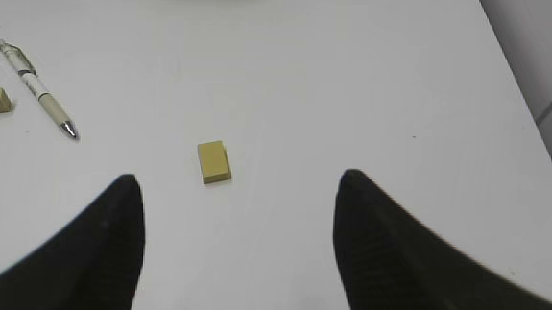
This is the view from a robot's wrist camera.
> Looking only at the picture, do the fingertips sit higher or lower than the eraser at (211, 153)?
lower
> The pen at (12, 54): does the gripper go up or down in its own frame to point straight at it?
down
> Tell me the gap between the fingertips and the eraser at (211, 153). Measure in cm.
26.1 centimeters
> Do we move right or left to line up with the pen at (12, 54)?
left
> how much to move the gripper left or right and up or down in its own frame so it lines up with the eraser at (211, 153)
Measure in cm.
2.1 centimeters to the left / 11.6 centimeters down
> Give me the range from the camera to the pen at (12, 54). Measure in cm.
44.8 centimeters
